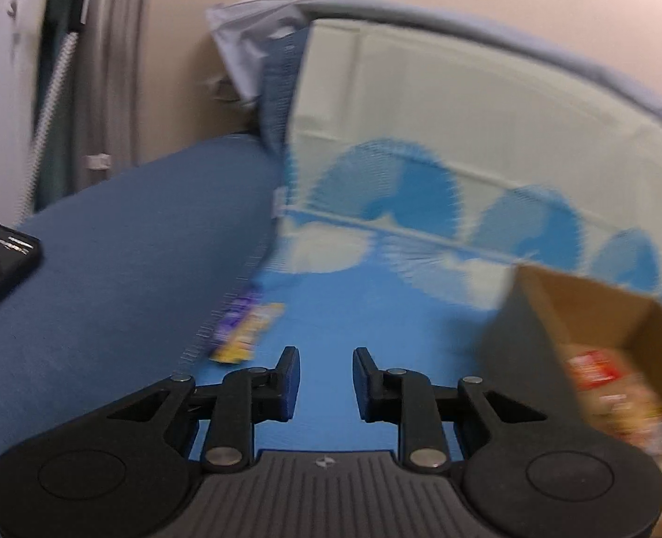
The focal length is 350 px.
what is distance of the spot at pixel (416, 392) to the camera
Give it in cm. Maybe 8.8 cm.
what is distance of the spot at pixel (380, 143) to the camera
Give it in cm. Maybe 58.3 cm.
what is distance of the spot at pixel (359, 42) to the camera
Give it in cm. Maybe 53.7 cm.
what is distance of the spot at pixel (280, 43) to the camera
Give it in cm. Maybe 54.2 cm.
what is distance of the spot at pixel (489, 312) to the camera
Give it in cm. Maybe 50.6 cm.
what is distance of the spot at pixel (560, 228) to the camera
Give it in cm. Maybe 59.8 cm.
